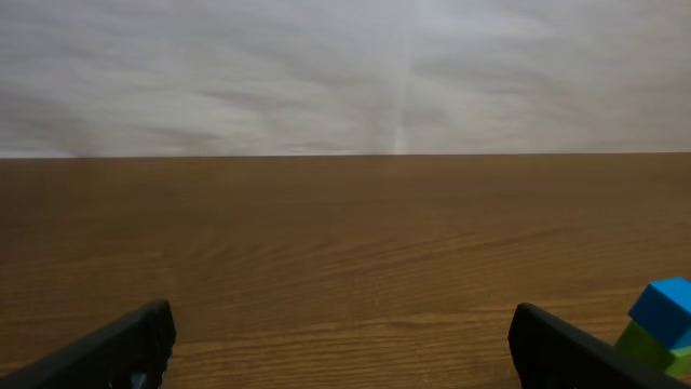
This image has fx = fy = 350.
Tell me the sideways offset of the small blue cube at (661,311) relative to the end effector. Report lengths in m. Digits only. Count right as positive. -> 0.191
Robot self-check: advance 0.16m in gripper direction; still short of the small blue cube at (661,311)? -> no
